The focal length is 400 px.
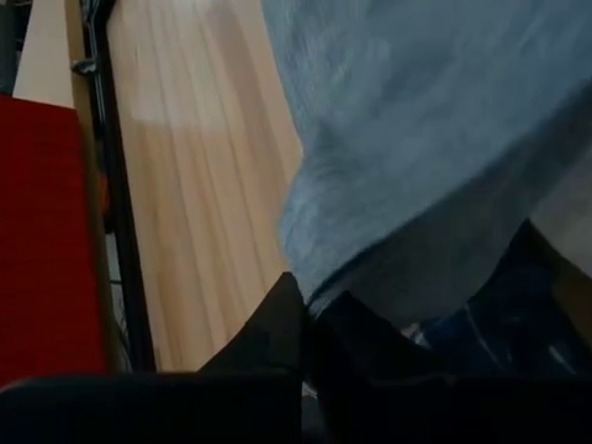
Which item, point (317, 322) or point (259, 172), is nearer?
point (317, 322)

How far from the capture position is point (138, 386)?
3.4 cm

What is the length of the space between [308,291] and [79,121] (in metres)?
0.583

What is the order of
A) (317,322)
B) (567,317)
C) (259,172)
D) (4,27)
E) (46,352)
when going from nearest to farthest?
(317,322), (567,317), (259,172), (46,352), (4,27)

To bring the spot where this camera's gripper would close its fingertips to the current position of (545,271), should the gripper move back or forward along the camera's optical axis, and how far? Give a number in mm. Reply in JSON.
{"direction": "forward", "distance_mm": 46}

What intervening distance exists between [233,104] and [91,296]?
294 millimetres

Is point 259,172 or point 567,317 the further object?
point 259,172

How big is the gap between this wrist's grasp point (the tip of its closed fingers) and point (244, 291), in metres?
0.213

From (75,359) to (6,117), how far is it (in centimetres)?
31.2

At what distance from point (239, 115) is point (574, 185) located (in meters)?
0.243

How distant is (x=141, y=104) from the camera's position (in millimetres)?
481

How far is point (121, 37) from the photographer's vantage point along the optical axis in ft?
1.767

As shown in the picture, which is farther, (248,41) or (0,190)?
(0,190)

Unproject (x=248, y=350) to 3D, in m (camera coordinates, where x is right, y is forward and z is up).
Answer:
(-0.008, 0.064, -0.021)

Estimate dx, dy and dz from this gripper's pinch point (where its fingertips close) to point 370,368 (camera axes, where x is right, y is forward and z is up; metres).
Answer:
(0.007, -0.048, -0.002)

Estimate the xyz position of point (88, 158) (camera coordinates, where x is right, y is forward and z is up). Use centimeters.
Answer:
(-28.5, 53.2, 8.7)

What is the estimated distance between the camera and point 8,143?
0.467 metres

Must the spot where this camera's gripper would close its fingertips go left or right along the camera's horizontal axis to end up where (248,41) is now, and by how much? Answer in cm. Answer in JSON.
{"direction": "left", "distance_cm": 4.3}

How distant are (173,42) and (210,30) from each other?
0.076m

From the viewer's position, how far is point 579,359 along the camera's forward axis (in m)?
0.148

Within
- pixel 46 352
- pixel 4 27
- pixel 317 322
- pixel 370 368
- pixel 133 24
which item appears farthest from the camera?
pixel 4 27

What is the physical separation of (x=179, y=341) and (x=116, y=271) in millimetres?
143

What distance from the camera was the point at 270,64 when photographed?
11.65 inches

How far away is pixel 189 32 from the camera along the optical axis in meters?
0.392

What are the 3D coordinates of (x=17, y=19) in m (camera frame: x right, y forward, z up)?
(-2.089, 2.877, 1.525)

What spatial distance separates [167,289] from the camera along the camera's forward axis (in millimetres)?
417

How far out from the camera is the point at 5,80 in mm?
2837
